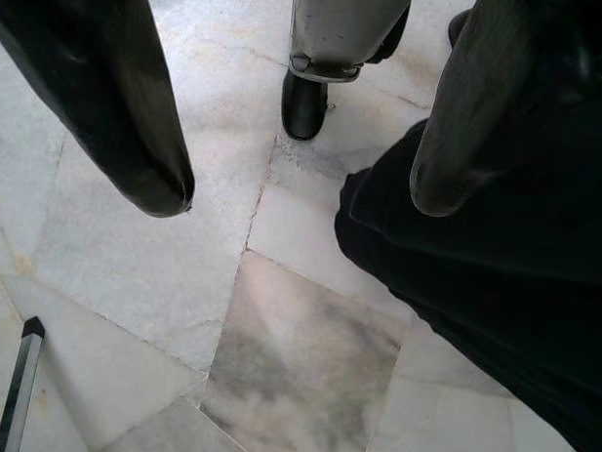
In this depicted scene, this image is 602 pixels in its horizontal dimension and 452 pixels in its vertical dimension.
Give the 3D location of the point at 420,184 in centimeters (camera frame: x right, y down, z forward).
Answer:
(3.1, -1.1, 10.2)

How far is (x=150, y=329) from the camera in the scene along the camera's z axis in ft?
2.10

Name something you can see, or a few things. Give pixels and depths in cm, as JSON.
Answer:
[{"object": "marble floor", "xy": [276, 334], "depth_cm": 65.7}]

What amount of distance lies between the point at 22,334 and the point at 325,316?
49.0cm

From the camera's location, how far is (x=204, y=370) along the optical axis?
2.137 feet

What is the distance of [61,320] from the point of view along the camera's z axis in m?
0.63

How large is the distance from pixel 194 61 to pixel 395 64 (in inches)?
12.52

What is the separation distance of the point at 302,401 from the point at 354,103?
51.4 cm

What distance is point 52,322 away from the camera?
62.6cm

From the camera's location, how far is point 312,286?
65.4 cm

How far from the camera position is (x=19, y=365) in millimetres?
561

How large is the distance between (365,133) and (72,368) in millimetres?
622

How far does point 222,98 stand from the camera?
0.61 m

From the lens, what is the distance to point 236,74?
0.61 m

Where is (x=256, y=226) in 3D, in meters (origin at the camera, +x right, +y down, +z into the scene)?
(-0.074, 0.000, 0.637)
